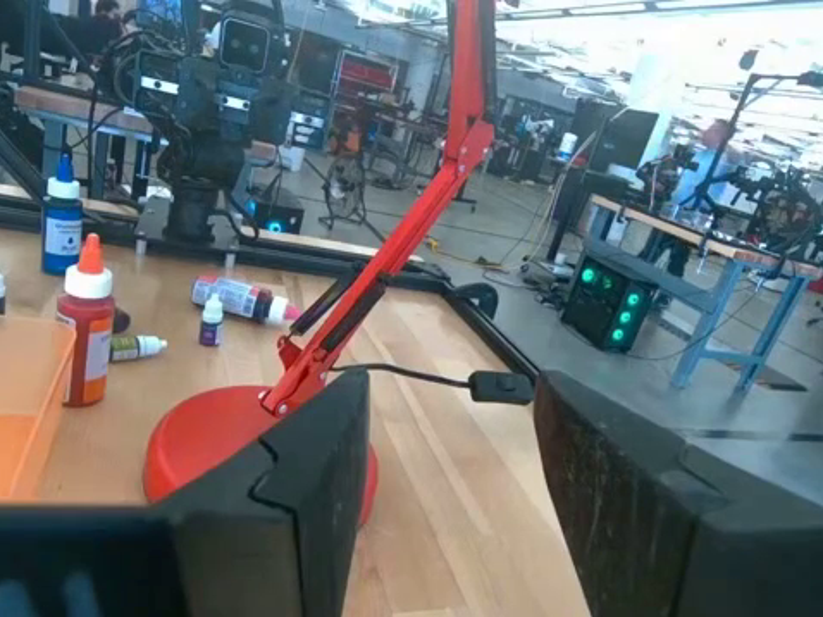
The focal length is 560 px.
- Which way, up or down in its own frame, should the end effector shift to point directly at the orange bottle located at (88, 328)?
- down
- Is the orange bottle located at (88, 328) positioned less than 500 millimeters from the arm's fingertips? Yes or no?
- yes
